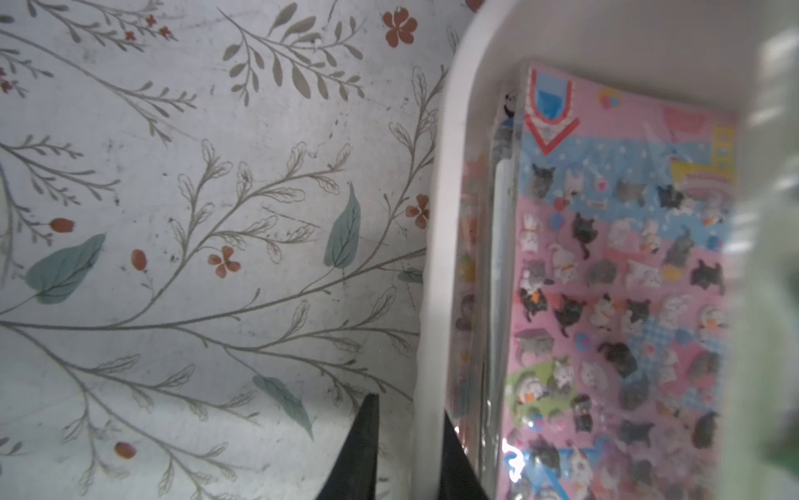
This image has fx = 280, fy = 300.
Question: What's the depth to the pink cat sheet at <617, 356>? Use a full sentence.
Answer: The camera is separated from the pink cat sheet at <617, 356> by 3.8 inches.

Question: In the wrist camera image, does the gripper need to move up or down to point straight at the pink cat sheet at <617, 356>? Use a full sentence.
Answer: To point straight at the pink cat sheet at <617, 356>, the robot's hand shifts in its camera picture up.

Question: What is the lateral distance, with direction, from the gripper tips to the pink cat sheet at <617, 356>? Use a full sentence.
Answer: The TCP must translate sideways to align with the pink cat sheet at <617, 356>, by 3.0 inches to the right.

